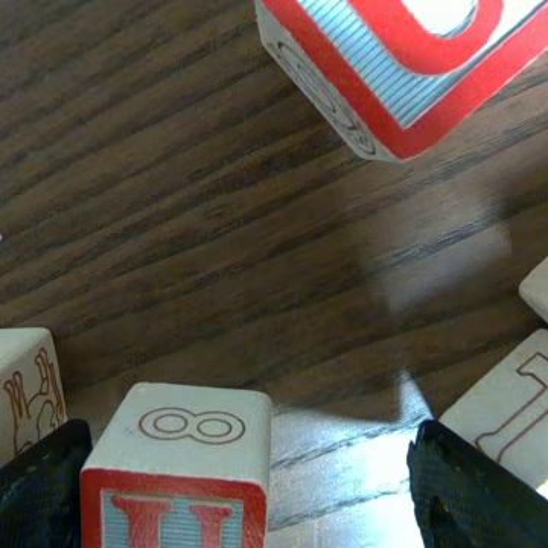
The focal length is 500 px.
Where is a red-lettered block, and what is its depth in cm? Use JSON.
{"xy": [171, 463], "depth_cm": 7.9}
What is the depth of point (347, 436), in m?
0.11
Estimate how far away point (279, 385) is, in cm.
10.5
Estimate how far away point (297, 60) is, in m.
0.07
